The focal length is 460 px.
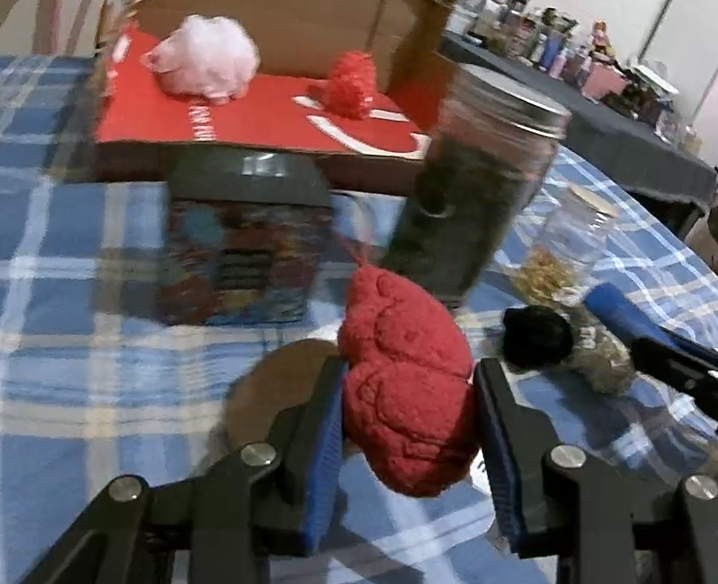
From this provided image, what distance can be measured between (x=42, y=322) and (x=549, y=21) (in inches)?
66.29

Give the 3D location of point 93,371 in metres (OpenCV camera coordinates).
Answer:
(-0.104, 0.032, 0.154)

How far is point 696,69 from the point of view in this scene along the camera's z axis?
1385 mm

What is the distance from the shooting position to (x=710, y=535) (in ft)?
0.159

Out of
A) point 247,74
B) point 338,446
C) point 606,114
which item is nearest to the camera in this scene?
point 338,446

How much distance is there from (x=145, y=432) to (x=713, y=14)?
7.522ft

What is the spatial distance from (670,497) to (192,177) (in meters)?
0.173

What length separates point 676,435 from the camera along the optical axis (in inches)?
8.69

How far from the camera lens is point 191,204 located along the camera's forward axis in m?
0.151

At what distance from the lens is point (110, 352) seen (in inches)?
6.45

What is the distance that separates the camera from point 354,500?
153 millimetres

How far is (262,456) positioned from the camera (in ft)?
0.271

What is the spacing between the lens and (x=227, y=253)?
0.565ft

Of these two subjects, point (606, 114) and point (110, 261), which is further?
point (606, 114)

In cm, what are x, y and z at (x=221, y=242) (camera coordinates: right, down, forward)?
(-5.3, -1.8, 16.7)

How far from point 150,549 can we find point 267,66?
0.496 m

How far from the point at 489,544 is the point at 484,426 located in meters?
0.087

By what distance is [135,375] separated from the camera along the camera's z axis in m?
0.162

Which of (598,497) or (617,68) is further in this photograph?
(617,68)

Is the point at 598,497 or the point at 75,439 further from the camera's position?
the point at 75,439

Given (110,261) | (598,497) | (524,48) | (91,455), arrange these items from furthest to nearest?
(524,48)
(110,261)
(91,455)
(598,497)

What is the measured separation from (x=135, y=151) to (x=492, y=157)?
7.29 inches

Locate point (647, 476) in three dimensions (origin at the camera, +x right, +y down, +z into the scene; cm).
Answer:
(14.9, 10.3, 19.3)
